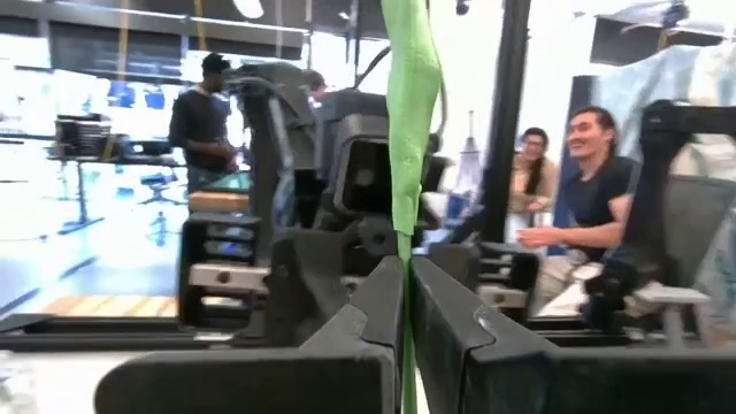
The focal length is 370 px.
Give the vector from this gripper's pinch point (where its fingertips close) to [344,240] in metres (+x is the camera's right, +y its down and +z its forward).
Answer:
(-0.024, -0.004, 0.077)

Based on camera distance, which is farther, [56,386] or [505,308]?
[56,386]

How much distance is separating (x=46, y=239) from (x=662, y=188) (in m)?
4.41

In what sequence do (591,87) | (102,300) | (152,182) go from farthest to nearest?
(152,182)
(591,87)
(102,300)

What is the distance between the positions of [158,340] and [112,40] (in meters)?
4.33

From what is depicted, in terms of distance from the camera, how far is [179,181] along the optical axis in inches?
159.23

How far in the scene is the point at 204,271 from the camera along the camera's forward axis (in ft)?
0.62

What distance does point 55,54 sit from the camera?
3.67 m

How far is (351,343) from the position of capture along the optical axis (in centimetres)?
6.0

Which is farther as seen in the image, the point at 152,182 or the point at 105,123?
the point at 152,182

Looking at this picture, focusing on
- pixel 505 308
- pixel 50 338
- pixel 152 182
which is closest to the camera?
pixel 505 308

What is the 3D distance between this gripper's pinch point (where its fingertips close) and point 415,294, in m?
0.02

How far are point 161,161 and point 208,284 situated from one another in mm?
4020

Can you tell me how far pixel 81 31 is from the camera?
3656 millimetres

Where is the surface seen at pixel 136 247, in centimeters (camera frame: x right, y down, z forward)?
(-213.6, 33.8, 335.2)

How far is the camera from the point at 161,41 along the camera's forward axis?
12.302 ft

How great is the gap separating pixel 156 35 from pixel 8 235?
2330 mm

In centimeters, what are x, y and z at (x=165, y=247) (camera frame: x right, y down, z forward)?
(-189.6, 34.2, 339.6)

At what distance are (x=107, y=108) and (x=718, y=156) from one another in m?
4.81

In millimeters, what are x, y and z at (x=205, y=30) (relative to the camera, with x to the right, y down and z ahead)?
(-1707, -1845, 3785)

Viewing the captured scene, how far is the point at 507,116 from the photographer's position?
0.55 metres

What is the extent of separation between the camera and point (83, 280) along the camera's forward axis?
2646mm

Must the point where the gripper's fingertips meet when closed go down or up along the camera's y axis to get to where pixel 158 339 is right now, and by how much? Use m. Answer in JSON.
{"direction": "down", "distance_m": 0.174}

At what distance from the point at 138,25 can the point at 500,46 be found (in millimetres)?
4356

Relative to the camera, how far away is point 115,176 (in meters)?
3.96

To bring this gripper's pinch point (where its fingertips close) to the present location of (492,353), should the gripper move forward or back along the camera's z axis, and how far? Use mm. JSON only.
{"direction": "back", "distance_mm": 54}
